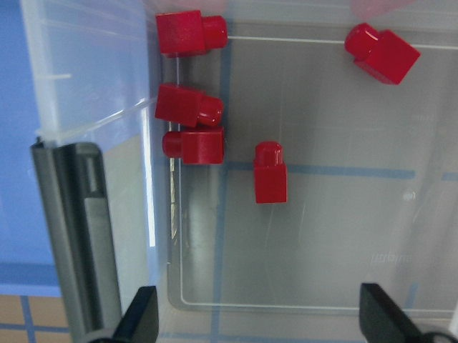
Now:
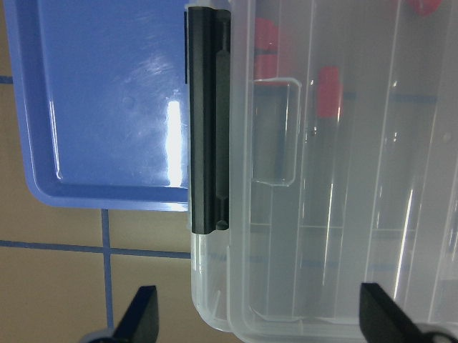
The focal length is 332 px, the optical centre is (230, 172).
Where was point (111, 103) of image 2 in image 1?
[16, 174]
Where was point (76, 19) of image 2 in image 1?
out of view
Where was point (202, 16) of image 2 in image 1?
[52, 159]
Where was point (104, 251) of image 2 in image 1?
[27, 329]
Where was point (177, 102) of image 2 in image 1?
hidden
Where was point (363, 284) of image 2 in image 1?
on the gripper
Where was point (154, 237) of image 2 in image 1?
hidden
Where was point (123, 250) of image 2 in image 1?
[48, 328]
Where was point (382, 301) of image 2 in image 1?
on the gripper
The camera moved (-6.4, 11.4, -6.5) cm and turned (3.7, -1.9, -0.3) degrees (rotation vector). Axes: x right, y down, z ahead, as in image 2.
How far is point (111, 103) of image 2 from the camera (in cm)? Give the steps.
Match in image 1: (16, 174)
Lens distortion: small
Without the rotation = (16, 174) rotated by (-3.7, 1.9, 0.3) degrees = (31, 194)
Disparity in y = 194 − 103 = 91 px
Pixels from centre = 194 − 172 = 22 px
Depth = (focal length × move down − pixels from centre × move ahead) / disparity = (332 × 11.4 − 22 × (-6.5)) / 91 = (3784.8 − (-143)) / 91 = 3927.8 / 91 = 43.2 cm
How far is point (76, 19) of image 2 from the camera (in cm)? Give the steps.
Match in image 1: out of view, so can't triangulate
Estimated depth ≈ 40.3 cm
